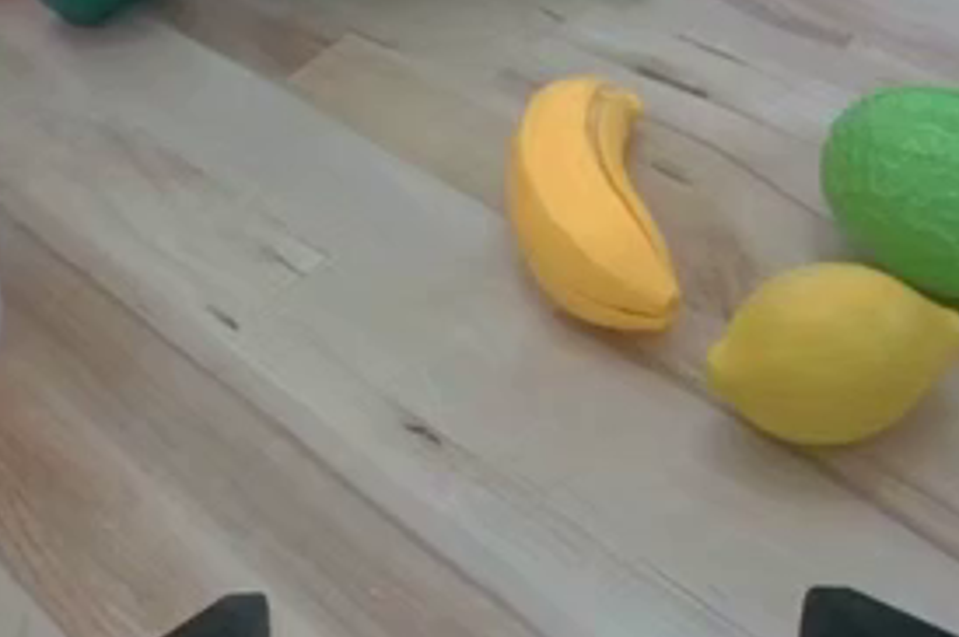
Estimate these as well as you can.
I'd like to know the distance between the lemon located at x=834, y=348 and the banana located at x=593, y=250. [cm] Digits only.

6.9

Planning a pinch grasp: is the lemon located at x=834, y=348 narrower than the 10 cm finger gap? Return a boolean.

true

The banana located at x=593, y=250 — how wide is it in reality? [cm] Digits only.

3.3

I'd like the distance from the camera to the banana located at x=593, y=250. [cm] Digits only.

29.8

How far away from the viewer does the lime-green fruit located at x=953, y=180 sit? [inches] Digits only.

10.9

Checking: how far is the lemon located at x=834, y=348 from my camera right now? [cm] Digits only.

26.1

